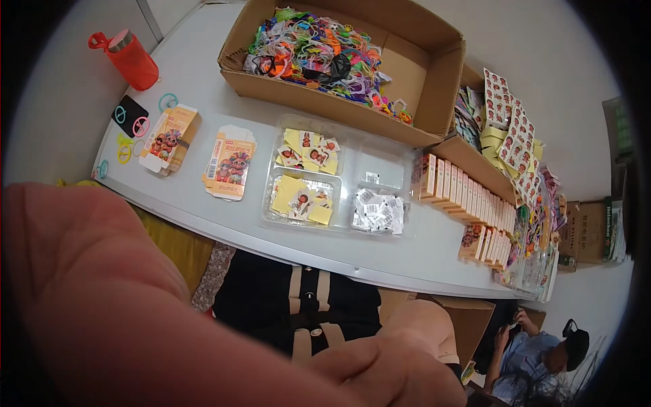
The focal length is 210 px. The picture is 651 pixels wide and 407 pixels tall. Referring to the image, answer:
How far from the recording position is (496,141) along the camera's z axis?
36.9cm

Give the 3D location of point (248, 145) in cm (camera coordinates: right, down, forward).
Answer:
(-14.6, -12.4, 38.7)

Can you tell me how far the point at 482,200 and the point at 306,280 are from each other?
1.599 feet

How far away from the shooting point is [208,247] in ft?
2.969

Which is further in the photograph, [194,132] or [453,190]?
[453,190]

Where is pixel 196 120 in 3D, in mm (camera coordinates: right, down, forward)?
(-260, -181, 351)

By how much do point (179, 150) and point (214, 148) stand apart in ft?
0.248

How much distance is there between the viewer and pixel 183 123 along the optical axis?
1.041ft

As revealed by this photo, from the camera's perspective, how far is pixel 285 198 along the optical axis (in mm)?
389

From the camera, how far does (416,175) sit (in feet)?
1.428

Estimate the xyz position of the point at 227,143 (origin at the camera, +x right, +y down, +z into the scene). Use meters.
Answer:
(-0.188, -0.129, 0.377)

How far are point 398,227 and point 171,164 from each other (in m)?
0.490

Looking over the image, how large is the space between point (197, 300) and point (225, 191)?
952 millimetres

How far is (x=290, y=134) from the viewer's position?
1.293ft

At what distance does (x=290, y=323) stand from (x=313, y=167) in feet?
0.931

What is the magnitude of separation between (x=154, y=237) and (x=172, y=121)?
0.418m

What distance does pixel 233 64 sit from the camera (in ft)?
0.958

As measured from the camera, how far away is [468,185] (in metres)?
0.423

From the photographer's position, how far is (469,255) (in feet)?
1.445
